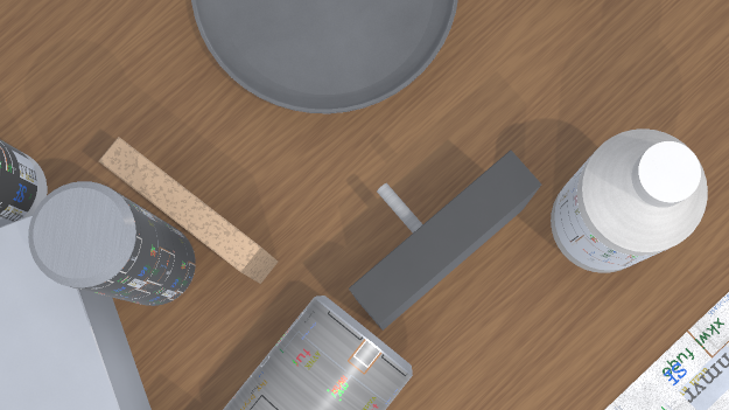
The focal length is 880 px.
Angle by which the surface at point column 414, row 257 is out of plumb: 90°
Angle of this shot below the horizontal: 79°
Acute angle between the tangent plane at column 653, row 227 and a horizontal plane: 55°
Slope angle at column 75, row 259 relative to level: 0°
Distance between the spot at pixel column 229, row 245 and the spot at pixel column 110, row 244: 0.078 m
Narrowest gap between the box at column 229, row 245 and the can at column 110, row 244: 0.005 m
